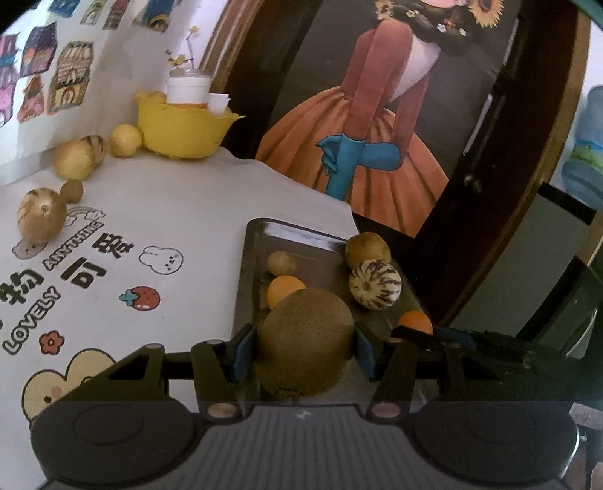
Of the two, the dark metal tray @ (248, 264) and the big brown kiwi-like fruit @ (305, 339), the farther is the dark metal tray.
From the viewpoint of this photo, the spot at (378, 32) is 58.0 cm away.
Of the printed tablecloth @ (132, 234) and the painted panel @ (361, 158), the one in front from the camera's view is the printed tablecloth.
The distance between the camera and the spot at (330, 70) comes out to 65.1 cm.
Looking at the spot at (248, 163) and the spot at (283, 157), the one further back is the spot at (283, 157).
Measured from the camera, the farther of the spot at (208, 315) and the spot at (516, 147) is the spot at (516, 147).
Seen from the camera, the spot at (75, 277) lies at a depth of 16.0 cm.
